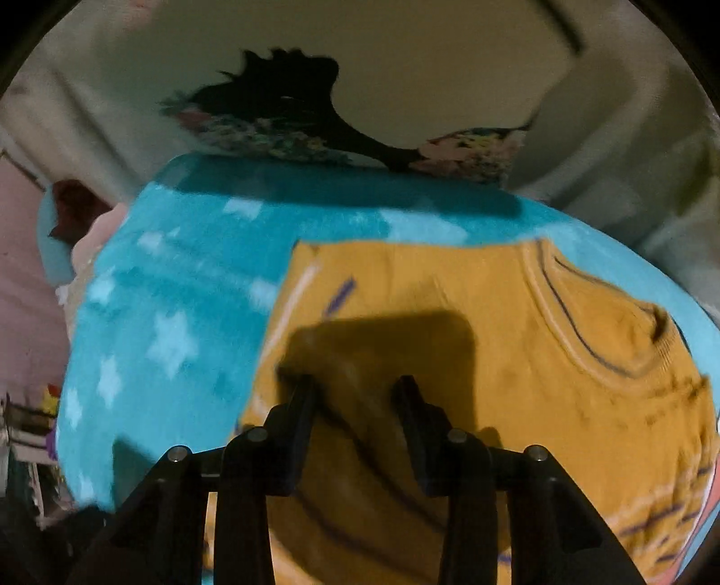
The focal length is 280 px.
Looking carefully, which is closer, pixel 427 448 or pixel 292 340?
pixel 427 448

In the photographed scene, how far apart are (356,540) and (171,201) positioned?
358 mm

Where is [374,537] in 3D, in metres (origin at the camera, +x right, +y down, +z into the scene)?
(0.008, 0.104, 0.093)

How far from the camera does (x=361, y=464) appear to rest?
10.8 cm

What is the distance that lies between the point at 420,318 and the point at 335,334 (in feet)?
0.150

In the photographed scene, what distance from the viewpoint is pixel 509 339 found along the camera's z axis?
5.43 inches

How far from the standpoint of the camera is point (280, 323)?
14.9 centimetres

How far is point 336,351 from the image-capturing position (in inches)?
5.27

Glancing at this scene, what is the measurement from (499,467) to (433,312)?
0.093m

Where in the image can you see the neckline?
[598,333]

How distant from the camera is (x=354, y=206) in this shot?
20.2 centimetres

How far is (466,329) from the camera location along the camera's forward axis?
143mm

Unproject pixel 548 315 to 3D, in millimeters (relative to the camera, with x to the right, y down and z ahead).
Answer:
(116, 4, 137)

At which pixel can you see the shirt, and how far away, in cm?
(473,315), 14.7 cm

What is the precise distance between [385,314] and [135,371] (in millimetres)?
237

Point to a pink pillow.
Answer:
(90, 243)

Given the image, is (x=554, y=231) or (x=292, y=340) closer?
(x=292, y=340)

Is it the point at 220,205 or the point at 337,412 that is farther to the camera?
the point at 220,205

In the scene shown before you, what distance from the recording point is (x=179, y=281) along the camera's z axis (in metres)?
0.213

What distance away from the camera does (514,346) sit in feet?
0.446
